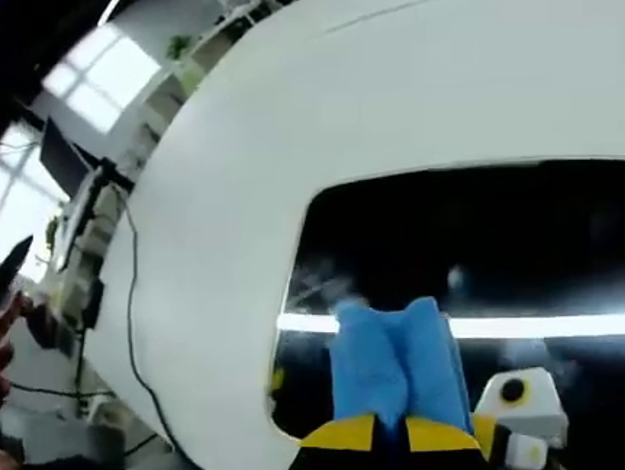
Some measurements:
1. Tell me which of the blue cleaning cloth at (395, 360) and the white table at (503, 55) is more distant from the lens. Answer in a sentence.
Between the white table at (503, 55) and the blue cleaning cloth at (395, 360), the one that lies farther from the camera is the white table.
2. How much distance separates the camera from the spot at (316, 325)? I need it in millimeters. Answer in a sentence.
In camera coordinates, the spot at (316, 325) has a depth of 163 mm.
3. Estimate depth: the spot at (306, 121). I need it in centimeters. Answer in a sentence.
Seen from the camera, the spot at (306, 121) lies at a depth of 29 cm.
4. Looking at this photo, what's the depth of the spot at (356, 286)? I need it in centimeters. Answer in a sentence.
The distance from the camera to the spot at (356, 286) is 16 cm.
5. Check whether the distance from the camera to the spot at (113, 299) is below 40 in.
Yes
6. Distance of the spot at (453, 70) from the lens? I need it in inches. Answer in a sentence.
In this image, the depth of the spot at (453, 70) is roughly 8 in.
